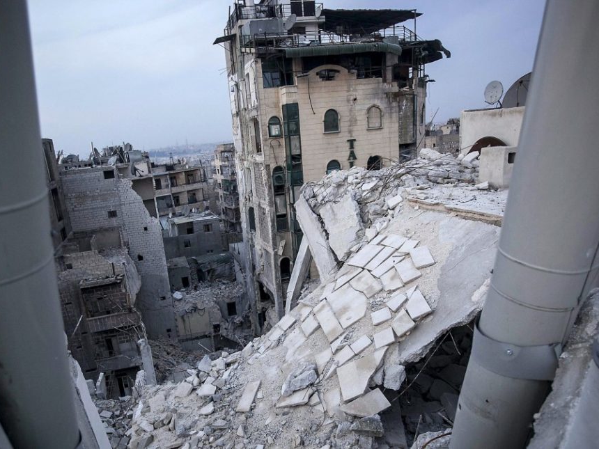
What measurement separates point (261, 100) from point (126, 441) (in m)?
17.5

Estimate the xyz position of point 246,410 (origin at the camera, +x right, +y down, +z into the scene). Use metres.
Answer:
(-0.73, 2.57, 5.60)

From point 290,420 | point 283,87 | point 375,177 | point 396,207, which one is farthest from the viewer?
point 283,87

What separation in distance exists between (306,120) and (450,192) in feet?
47.0

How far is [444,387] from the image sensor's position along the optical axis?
243 inches

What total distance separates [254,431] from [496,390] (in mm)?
3419

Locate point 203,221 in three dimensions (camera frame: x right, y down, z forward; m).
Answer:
(-7.96, -0.24, 33.43)

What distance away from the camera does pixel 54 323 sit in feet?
5.67

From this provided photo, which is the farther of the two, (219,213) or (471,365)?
(219,213)

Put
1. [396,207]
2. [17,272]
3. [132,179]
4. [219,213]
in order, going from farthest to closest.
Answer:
1. [219,213]
2. [132,179]
3. [396,207]
4. [17,272]

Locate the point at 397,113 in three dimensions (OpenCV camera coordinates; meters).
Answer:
(5.42, -6.14, 22.48)

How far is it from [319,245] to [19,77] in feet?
32.1

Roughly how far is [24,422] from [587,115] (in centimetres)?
295

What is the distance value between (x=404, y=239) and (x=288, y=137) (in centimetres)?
1518

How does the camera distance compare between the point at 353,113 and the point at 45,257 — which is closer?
the point at 45,257

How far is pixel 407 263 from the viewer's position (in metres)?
6.32

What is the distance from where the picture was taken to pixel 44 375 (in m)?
1.68

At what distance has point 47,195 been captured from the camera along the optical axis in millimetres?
1600

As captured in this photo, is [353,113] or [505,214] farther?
[353,113]

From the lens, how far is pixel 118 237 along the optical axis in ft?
71.6

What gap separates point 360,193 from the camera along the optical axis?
1018 cm

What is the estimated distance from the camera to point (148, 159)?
3480cm

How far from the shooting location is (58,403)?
5.85 ft
